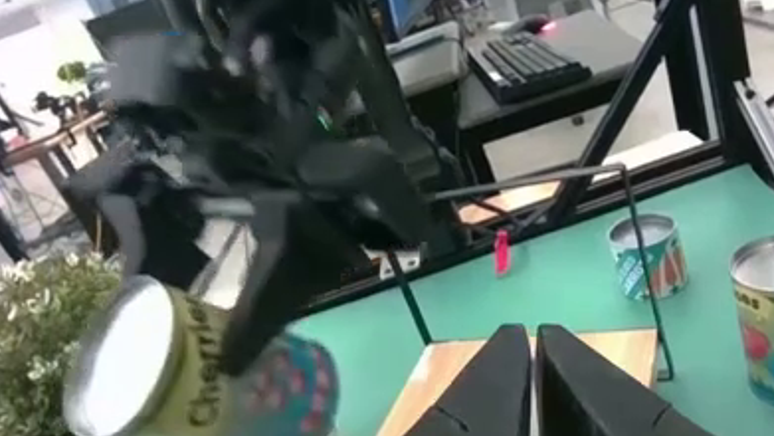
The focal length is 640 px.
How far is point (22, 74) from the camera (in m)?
4.482
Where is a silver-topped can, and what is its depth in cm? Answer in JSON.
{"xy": [153, 395], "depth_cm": 24.4}
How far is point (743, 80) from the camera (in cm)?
69.5
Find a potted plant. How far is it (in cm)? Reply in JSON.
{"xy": [6, 351], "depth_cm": 45.4}
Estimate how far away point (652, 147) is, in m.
0.857
